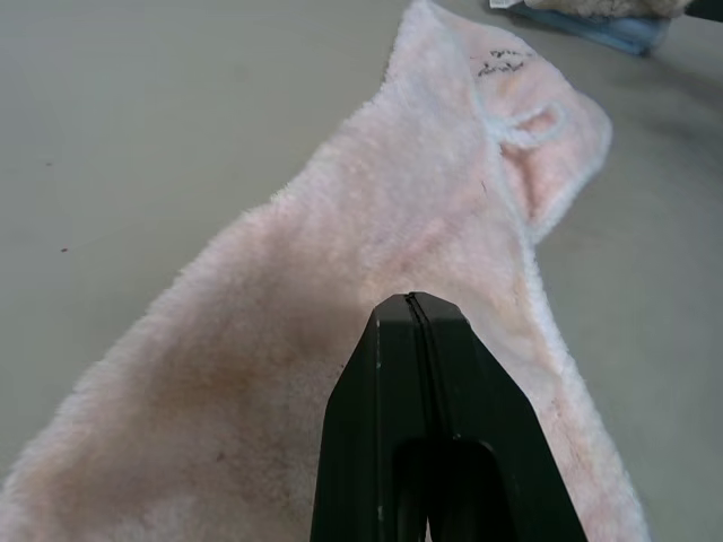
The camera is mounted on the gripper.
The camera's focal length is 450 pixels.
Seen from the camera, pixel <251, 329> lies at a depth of 4.0 inches.
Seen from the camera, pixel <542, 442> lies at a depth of 2.4 inches.
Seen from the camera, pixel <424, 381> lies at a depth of 2.6 inches.
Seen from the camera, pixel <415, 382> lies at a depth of 2.6 inches.
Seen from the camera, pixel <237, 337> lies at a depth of 3.9 inches.
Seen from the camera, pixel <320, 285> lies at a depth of 4.5 inches.
